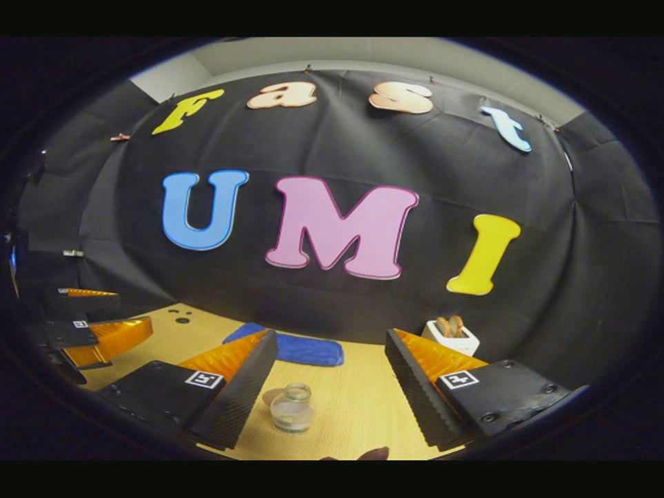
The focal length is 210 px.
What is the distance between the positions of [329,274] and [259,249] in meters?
0.218

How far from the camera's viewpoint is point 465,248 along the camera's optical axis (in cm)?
51.9

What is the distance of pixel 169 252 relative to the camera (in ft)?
1.875

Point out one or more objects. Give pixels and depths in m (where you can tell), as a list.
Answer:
- blue cloth (297, 347)
- water bottle (292, 409)
- toaster (452, 337): 0.460 m

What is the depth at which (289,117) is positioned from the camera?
0.493 m

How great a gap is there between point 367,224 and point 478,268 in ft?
1.256

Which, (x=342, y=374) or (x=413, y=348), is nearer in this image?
(x=413, y=348)

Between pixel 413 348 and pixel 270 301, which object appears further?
pixel 270 301

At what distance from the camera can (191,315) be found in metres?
0.653

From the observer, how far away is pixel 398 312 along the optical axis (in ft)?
1.934

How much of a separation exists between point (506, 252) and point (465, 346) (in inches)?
14.50

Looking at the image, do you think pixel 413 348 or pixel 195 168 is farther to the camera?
pixel 195 168

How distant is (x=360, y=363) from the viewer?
0.547 metres

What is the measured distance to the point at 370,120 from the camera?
47.6 cm

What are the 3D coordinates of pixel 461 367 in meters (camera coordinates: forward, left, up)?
(0.072, -0.067, -0.067)

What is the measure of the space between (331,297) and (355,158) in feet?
1.463

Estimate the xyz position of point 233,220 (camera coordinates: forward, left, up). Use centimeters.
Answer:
(57.5, 29.5, 10.3)

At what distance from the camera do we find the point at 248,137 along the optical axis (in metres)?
0.518
